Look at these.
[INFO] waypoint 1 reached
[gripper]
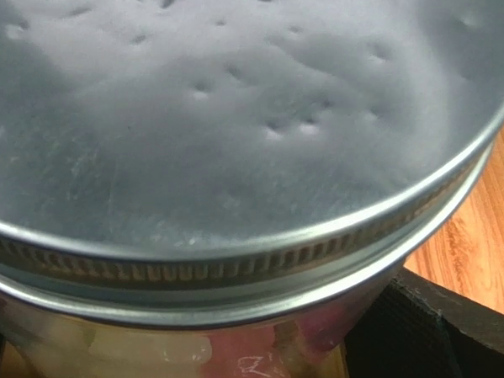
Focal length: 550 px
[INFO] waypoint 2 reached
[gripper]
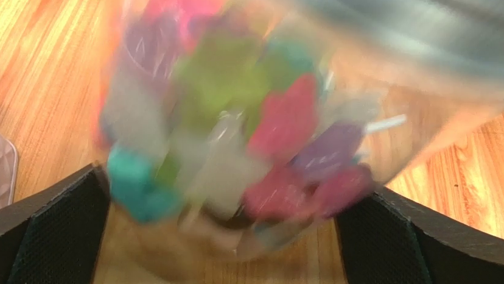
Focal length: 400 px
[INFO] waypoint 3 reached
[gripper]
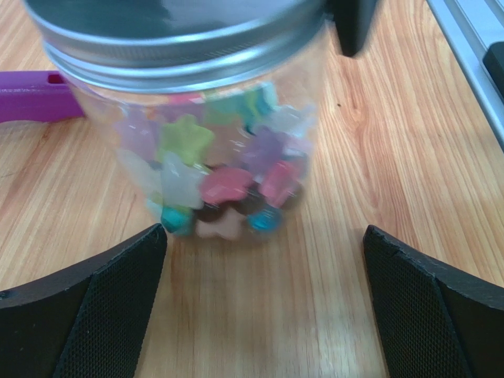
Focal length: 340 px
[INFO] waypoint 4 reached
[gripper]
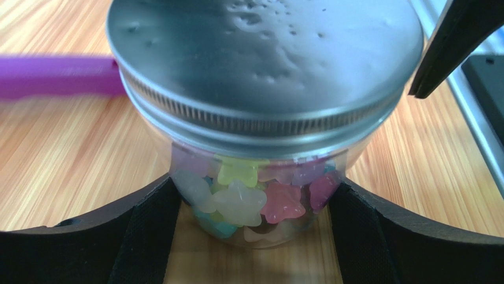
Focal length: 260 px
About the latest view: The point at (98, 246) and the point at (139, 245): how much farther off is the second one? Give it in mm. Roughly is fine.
24
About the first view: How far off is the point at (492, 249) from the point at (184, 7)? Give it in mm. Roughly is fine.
135
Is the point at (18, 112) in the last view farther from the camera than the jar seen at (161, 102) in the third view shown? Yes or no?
Yes.
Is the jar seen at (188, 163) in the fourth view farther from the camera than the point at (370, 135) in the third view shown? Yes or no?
No.
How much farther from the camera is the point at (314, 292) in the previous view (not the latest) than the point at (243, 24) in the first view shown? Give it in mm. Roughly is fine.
79
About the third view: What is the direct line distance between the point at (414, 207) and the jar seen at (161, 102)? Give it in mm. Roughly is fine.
128
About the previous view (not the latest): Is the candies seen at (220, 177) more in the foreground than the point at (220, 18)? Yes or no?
No.
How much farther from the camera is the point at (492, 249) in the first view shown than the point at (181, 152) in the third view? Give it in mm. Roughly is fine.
66
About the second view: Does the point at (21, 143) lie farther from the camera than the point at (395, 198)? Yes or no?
Yes.
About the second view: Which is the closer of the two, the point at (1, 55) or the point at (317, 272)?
point at (317, 272)
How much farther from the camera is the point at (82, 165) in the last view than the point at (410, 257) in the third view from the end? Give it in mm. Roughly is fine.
62
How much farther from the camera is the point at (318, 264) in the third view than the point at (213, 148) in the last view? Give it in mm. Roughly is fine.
83
